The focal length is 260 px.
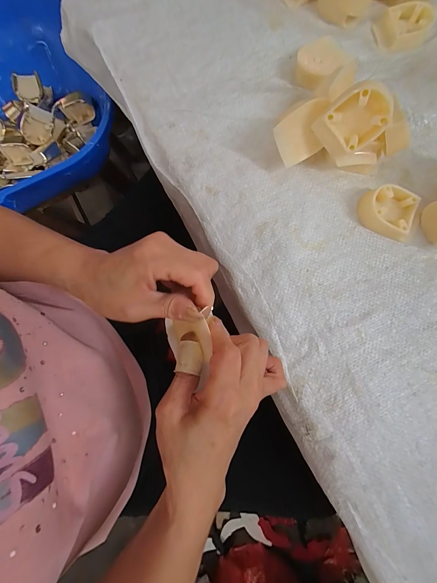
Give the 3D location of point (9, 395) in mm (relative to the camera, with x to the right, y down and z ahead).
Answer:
(-138, 66, 193)

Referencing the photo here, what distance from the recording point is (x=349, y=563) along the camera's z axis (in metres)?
0.833

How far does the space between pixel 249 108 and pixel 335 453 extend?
0.363m

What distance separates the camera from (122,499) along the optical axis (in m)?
0.337

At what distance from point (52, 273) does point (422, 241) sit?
353 mm

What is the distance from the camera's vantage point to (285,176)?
0.267 metres

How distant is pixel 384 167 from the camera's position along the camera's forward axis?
0.853ft

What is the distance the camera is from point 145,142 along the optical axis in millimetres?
293

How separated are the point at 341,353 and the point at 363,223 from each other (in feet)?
0.444

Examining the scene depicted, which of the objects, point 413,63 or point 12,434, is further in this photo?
point 413,63

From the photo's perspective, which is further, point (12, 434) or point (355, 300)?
point (355, 300)

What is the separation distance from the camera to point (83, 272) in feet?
0.676

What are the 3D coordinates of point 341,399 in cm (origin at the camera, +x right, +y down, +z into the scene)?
(11.6, 9.7, 25.1)

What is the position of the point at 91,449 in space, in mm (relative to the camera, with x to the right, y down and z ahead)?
(-102, 125, 240)

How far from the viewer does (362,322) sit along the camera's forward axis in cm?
25.4

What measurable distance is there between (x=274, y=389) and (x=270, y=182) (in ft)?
0.683

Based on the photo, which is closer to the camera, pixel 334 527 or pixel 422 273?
pixel 422 273

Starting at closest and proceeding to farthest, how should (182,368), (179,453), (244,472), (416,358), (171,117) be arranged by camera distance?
(179,453)
(182,368)
(416,358)
(171,117)
(244,472)

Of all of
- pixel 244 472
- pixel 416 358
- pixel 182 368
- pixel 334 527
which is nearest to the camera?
pixel 182 368

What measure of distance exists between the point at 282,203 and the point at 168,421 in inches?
8.79

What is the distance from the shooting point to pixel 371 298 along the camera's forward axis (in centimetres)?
25.5

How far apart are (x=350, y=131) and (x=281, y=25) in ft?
0.677

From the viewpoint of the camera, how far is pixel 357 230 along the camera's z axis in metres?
0.260
